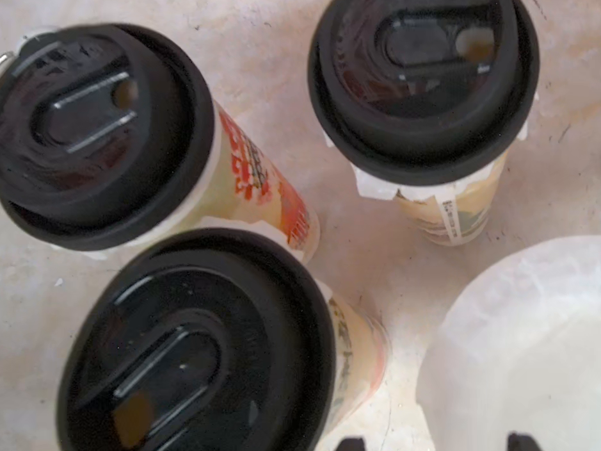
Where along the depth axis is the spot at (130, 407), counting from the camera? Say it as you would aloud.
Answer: Fifteen centimetres.
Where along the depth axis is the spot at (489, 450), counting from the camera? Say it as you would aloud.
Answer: Twelve centimetres.
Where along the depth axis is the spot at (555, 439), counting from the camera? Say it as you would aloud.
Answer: Eleven centimetres.
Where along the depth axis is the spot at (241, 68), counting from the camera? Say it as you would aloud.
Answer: Forty-one centimetres.
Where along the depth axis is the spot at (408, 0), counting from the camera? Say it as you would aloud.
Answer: Fifteen centimetres.
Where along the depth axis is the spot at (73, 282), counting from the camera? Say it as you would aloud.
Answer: Forty-two centimetres.
